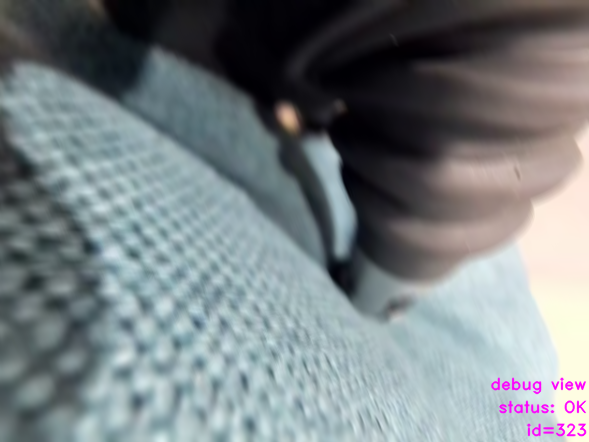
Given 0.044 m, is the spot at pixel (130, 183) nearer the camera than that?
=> Nope
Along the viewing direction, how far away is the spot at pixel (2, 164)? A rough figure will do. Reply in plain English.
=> Depth: 0.04 m.
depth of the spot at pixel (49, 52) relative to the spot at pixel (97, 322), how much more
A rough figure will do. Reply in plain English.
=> 0.03 m, approximately.
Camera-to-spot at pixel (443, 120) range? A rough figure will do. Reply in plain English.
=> Close to 0.06 m.
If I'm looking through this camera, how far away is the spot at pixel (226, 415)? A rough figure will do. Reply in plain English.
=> 0.04 m from the camera.
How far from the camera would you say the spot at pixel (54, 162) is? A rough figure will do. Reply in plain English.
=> 0.05 m or so.
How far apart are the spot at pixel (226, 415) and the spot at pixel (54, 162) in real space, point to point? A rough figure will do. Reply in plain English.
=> I'd say 0.05 m.
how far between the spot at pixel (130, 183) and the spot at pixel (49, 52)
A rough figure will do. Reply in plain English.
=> That's roughly 0.05 m.
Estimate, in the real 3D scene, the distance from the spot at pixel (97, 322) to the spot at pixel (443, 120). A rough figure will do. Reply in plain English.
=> Approximately 0.07 m.
